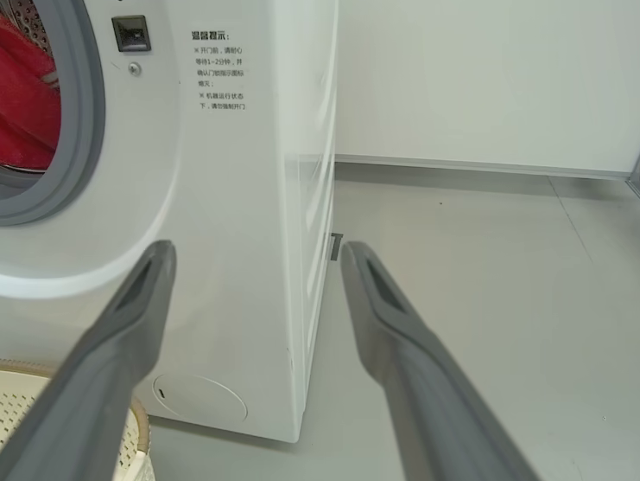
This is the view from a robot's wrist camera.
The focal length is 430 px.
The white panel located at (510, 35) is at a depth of 0.743 m.
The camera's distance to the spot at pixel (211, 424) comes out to 0.484 m.
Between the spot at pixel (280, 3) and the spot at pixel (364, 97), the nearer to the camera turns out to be the spot at pixel (280, 3).
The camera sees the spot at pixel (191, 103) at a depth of 0.249 m.
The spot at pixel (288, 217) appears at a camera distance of 0.304 m.
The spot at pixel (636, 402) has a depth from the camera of 0.585 m.
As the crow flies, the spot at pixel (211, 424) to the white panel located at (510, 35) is 0.737 m.
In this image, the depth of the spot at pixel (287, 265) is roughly 0.324 m.
